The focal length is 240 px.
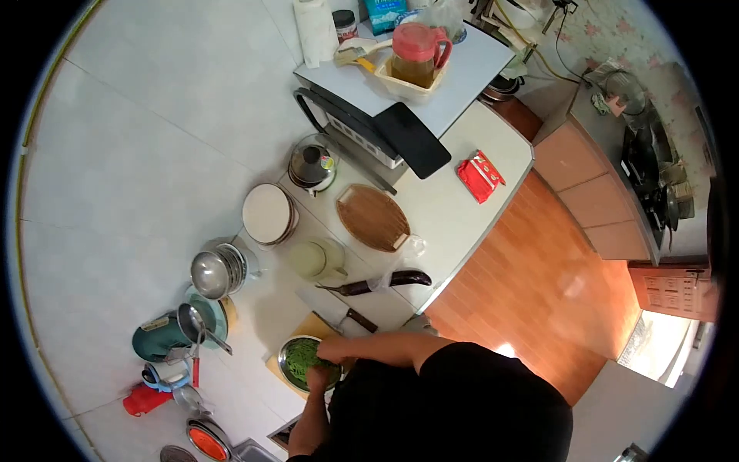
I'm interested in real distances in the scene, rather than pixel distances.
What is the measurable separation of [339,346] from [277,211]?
2.577ft

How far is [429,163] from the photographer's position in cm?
41.8

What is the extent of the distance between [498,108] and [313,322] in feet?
5.89

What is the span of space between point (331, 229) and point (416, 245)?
0.29m

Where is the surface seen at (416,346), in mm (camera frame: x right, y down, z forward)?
(87, 203, 378)

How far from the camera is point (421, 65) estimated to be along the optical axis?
338mm

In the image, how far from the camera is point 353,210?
77.4 centimetres

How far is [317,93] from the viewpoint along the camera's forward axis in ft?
1.61

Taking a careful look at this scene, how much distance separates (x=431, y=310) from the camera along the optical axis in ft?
4.71

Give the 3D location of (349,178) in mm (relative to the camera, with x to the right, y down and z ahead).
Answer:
(-57, -182, 802)

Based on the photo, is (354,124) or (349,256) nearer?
(354,124)

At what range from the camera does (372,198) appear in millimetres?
763

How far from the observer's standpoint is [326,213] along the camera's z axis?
80.0 cm

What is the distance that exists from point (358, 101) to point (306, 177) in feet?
1.38

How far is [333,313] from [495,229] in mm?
1211

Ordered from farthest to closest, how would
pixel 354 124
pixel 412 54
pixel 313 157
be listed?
1. pixel 313 157
2. pixel 354 124
3. pixel 412 54

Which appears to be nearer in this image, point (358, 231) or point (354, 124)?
point (354, 124)

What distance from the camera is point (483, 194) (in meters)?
0.73

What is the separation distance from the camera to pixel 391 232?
0.77 m

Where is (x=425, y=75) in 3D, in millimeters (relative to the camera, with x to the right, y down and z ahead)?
(110, -290, 364)

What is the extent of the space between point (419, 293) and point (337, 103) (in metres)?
0.61

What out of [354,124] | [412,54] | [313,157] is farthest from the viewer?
[313,157]
